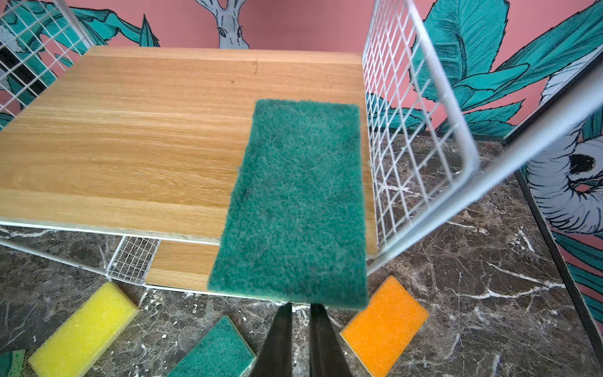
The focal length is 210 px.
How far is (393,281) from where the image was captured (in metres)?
0.330

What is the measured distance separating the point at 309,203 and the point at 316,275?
0.103 ft

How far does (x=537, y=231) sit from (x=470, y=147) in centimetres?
52.0

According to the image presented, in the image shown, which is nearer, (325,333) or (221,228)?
(325,333)

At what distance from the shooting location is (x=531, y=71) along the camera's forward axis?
0.417 metres

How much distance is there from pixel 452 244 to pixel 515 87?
33.6 cm

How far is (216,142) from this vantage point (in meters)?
0.157

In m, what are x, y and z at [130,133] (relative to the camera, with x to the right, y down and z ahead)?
(-0.133, -0.040, 0.164)

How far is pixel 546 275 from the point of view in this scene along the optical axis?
1.168 ft

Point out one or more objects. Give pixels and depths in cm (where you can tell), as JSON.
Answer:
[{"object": "wire side wall", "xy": [408, 146]}, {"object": "green scouring sponge", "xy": [293, 202], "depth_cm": 10.4}]

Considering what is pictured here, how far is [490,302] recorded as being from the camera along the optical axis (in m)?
0.334

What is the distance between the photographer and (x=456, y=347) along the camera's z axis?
304 millimetres

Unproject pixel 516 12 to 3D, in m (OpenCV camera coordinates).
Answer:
(0.345, -0.266, 0.354)

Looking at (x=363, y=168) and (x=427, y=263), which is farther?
(x=427, y=263)

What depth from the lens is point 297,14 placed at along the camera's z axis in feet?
1.270

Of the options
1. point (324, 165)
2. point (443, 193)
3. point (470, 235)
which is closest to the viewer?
point (443, 193)

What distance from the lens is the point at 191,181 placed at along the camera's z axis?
5.51 inches
